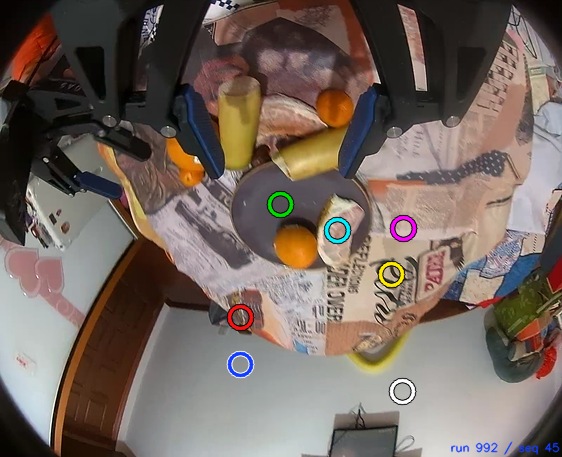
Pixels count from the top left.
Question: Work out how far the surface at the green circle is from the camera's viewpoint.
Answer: about 296 millimetres

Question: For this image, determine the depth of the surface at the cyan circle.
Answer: about 284 millimetres

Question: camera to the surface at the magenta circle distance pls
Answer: about 273 millimetres

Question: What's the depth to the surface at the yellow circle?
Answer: about 381 millimetres

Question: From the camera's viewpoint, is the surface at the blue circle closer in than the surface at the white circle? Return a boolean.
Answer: false

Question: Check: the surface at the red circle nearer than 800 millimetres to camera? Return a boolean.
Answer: true

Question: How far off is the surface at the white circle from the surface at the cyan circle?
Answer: about 1383 millimetres

